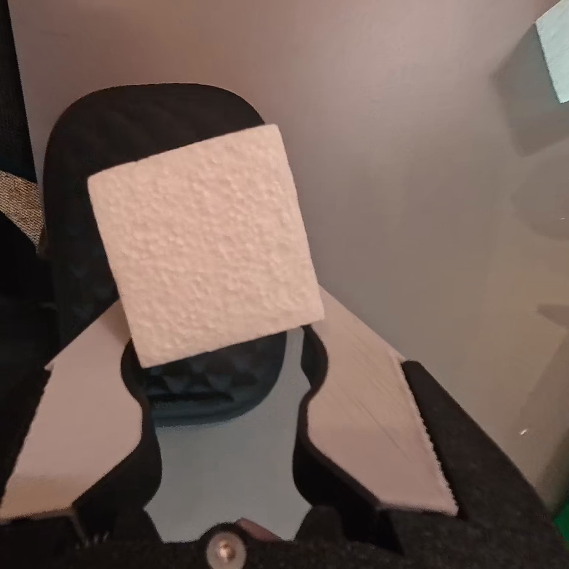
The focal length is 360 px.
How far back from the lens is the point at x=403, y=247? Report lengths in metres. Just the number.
0.235

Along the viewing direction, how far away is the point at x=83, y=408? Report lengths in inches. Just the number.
2.8

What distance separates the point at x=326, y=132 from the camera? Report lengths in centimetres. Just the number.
22.4

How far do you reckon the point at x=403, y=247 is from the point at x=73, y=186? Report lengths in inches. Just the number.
7.4

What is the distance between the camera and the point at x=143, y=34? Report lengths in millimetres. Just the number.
203

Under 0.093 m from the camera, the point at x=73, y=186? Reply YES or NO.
NO.

